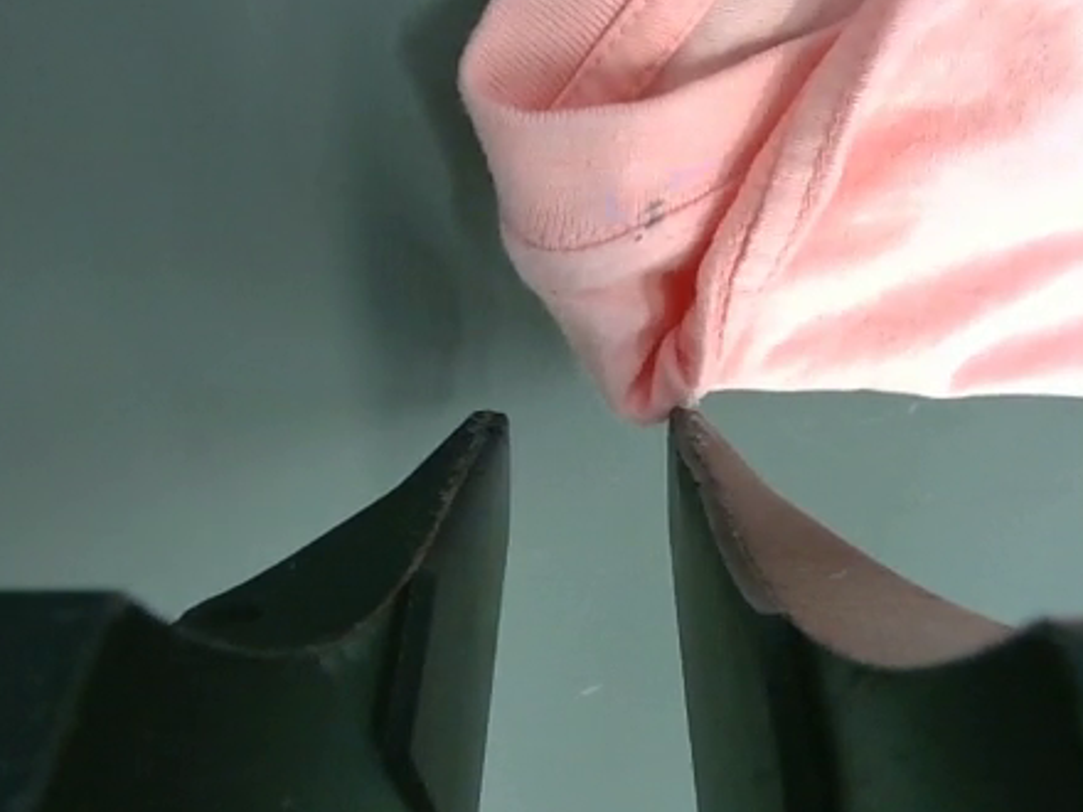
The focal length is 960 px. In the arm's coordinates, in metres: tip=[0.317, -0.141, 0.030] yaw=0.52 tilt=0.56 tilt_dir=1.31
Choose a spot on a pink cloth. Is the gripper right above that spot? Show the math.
Pink cloth: at (914, 50)
Going straight down, the gripper lands at: (542, 378)
Error right in the image ≈ 0.051 m
Error up in the image ≈ 0.055 m
Image right, in the arm's axes = (cos(yaw), sin(yaw)) = (cos(0.52), sin(0.52)) = (0.868, 0.497)
Image up, in the arm's axes = (-sin(yaw), cos(yaw)) = (-0.497, 0.868)
Move = error right × image right + error up × image up = 0.051 × (0.868, 0.497) + 0.055 × (-0.497, 0.868) = (0.017, 0.073) m
Goal = tip + move = (0.317, -0.141) + (0.017, 0.073) = (0.334, -0.068) m
Distance to move = √(0.017² + 0.073²) = 0.075 m
Lined up (within 0.02 m)? 0.075 ≥ 0.02, so no
